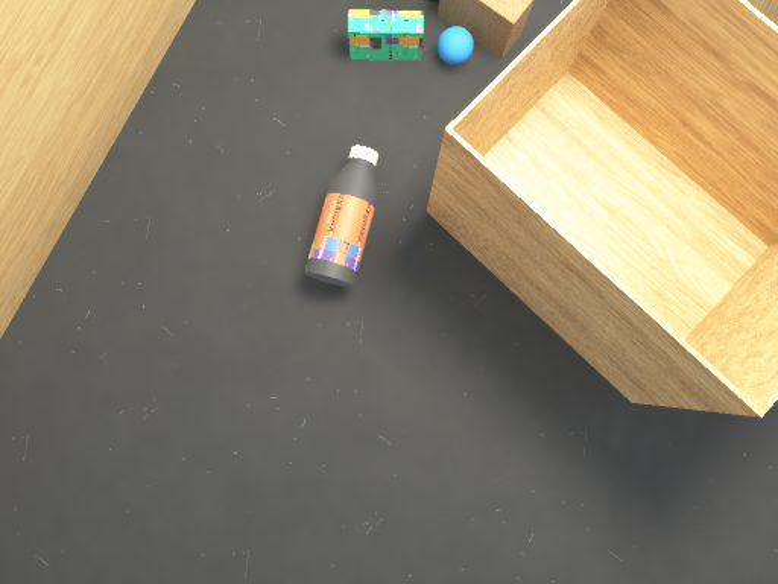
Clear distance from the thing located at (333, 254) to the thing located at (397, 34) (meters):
0.12 m
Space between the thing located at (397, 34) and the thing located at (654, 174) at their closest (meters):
0.13 m
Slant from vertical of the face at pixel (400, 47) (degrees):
0°
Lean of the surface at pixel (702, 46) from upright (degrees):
0°
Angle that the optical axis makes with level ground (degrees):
82°
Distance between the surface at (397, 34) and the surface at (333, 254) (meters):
0.24 m
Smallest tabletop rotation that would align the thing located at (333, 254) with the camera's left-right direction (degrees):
75°
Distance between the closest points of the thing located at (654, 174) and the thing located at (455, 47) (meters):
0.08 m
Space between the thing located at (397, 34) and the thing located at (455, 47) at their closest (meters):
0.02 m
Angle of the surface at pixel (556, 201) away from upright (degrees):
90°
